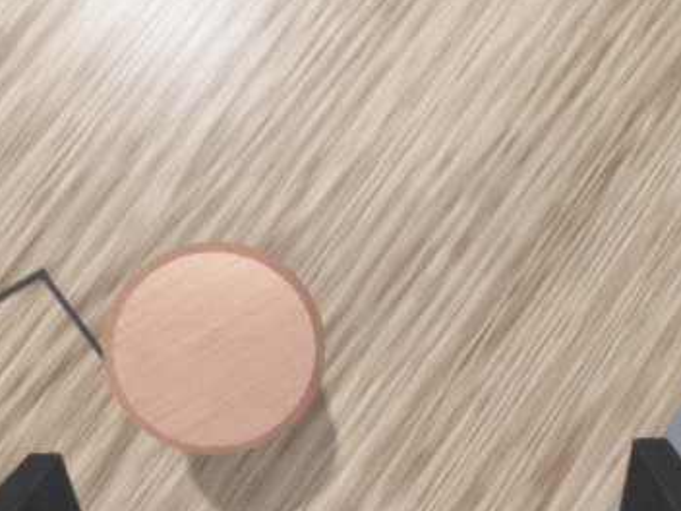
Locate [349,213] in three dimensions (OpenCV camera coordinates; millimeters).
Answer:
(5, -21, 326)

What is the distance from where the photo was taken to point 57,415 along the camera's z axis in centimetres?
30.0

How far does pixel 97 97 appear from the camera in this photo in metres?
0.313

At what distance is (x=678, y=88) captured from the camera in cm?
35.7

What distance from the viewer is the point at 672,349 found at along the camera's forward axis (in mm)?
346

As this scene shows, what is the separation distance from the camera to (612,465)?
0.337m

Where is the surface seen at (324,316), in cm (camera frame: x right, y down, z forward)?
(-0.8, 3.3, 32.0)

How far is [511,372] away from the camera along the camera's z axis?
332 mm

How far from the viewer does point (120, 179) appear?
31.2cm

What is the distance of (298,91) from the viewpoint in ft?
1.071
